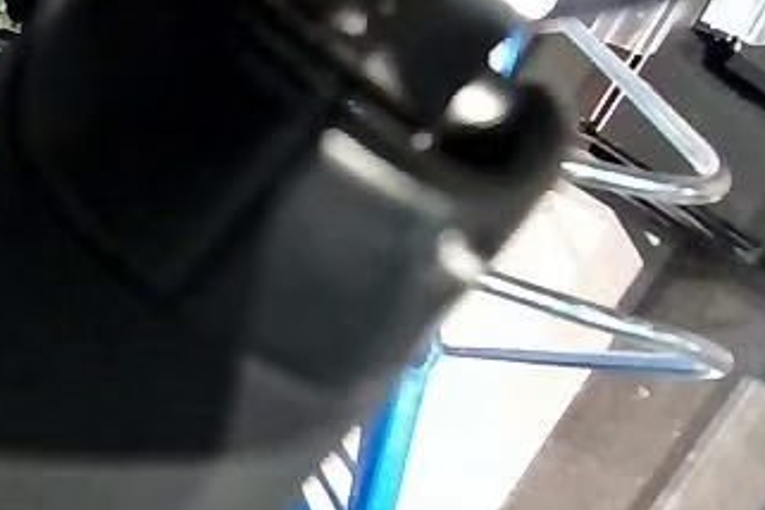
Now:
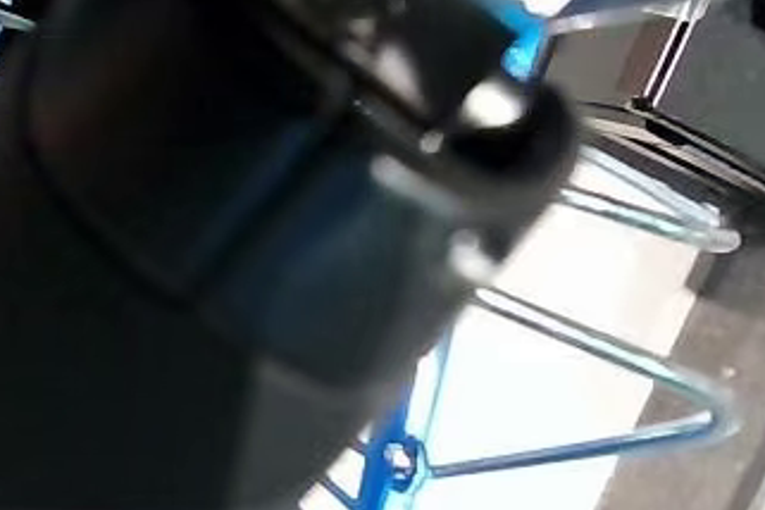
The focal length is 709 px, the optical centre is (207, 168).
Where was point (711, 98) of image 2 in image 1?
[655, 132]
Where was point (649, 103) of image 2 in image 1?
[594, 128]
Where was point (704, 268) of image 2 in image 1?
[637, 293]
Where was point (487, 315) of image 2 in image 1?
hidden
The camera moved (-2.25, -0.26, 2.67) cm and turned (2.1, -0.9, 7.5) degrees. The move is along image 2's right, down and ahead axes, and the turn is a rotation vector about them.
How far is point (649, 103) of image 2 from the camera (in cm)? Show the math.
Match in image 1: (594, 128)
Lens distortion: small
Corrected for the turn = (594, 128) rotated by (-2.1, 0.9, -7.5) degrees = (601, 103)
Disparity in x = 601 - 649 = -48 px
Pixels from centre = 601 - 207 = 394 px
Depth = (focal length * move right - pixels from centre * move ahead) / disparity = (709 * (-2.25) - 394 * 2.67) / (-48) = (-1595.25 - 1051.98) / (-48) = -2647.23 / (-48) = 55.2 cm
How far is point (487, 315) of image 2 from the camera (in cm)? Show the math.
Match in image 1: hidden, so can't triangulate
Estimated depth ~ 73.7 cm
